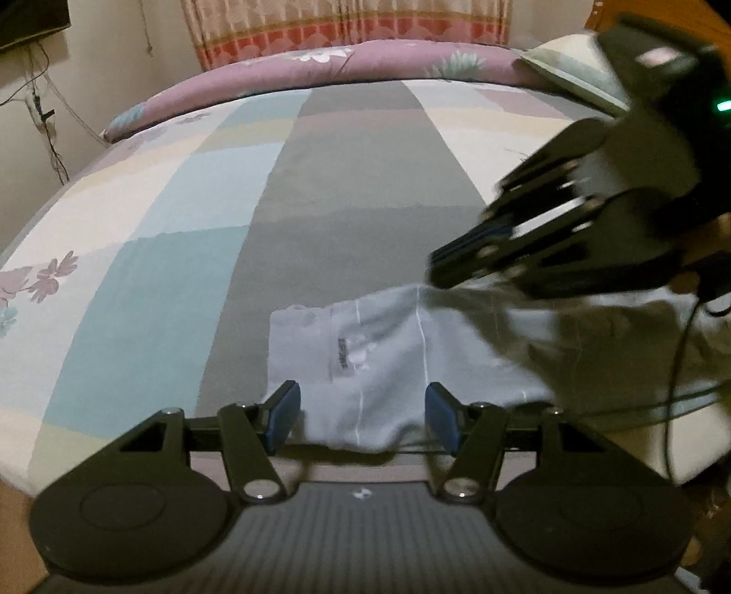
depth at the long purple bolster at x=273, y=77 (millimetres): 751
depth at the pale pillow at x=570, y=63 (millimetres): 614
depth at the patterned curtain at x=343, y=27 (millimetres): 1717
